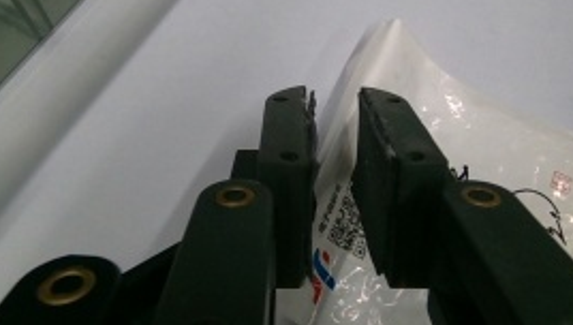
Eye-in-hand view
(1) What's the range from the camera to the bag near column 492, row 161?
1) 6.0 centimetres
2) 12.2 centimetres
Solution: 2) 12.2 centimetres
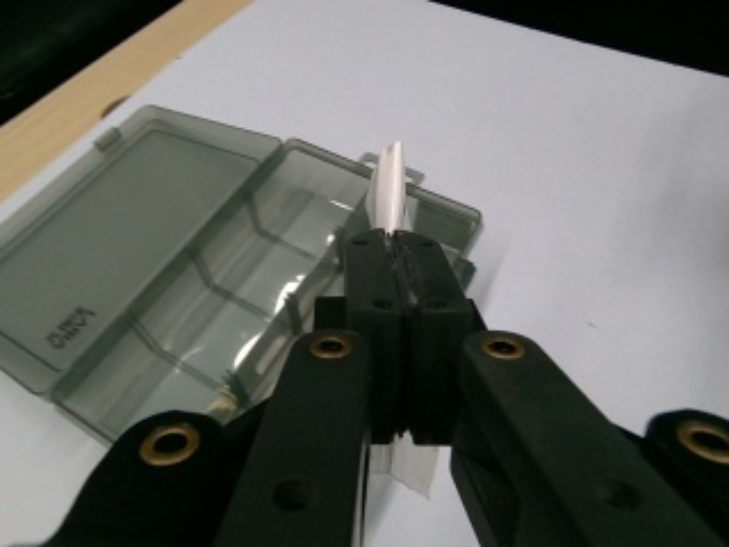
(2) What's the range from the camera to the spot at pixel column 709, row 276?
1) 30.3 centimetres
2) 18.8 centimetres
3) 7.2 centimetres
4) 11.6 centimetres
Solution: 1) 30.3 centimetres
